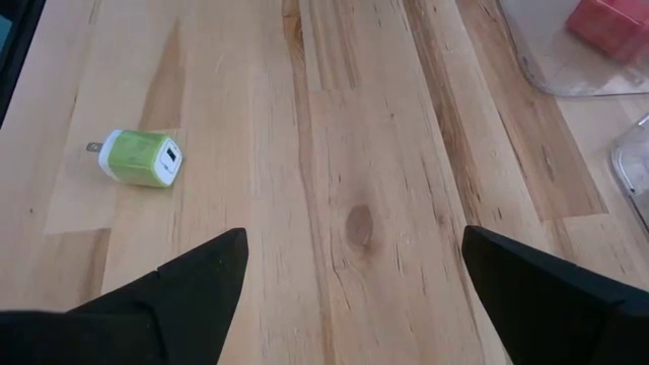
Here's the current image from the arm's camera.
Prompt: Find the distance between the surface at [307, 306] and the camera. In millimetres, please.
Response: About 183 mm.

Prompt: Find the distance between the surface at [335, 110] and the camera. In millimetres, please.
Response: About 236 mm.

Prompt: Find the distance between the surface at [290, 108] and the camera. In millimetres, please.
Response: About 237 mm.

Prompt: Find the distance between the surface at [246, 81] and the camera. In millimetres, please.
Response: About 249 mm.

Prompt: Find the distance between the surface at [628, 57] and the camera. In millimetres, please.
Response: About 241 mm.

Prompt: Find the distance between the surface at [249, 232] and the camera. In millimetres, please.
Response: About 201 mm.

